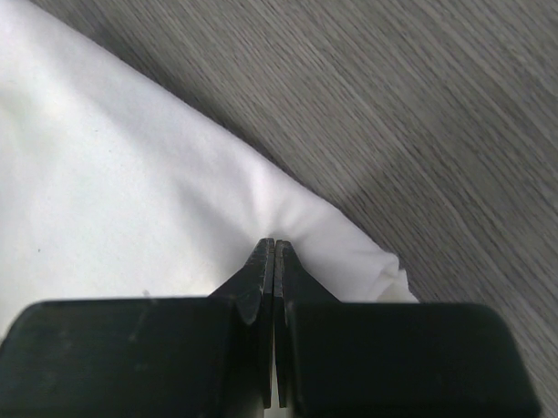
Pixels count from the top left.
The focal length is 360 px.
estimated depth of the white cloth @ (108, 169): 150 mm.
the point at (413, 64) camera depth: 144 mm.
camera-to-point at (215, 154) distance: 150 mm.
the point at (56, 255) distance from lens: 161 mm.
